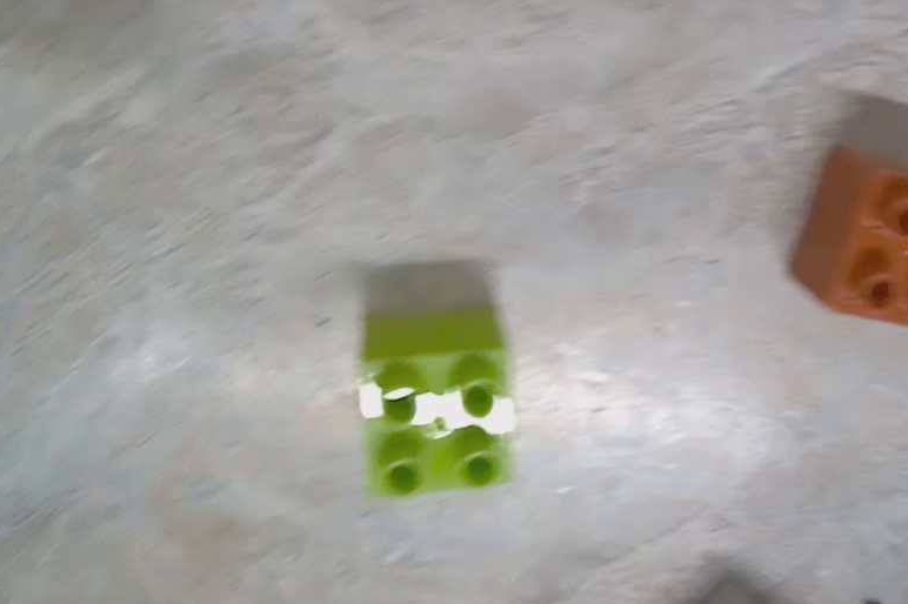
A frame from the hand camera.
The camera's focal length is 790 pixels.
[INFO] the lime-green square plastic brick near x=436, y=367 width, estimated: 1.2 in
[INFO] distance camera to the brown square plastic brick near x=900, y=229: 6.6 in
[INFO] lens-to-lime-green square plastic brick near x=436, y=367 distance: 6.4 in
